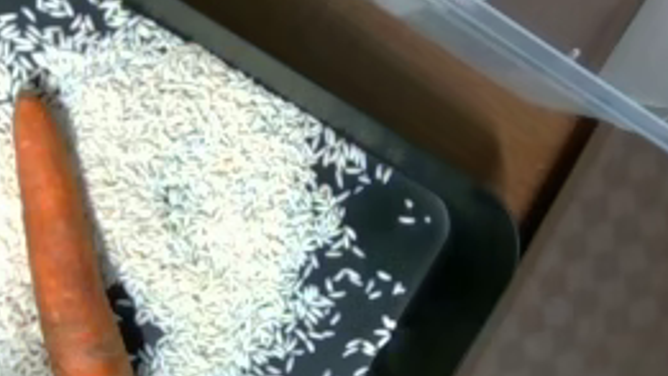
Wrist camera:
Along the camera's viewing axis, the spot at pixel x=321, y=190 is 33 cm out.
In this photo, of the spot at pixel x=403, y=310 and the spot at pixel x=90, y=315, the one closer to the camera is the spot at pixel x=90, y=315.
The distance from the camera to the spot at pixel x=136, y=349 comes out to 32 cm.
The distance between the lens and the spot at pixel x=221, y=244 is 32 cm.
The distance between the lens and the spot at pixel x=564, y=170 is 36 cm.
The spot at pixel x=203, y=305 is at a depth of 32 cm.
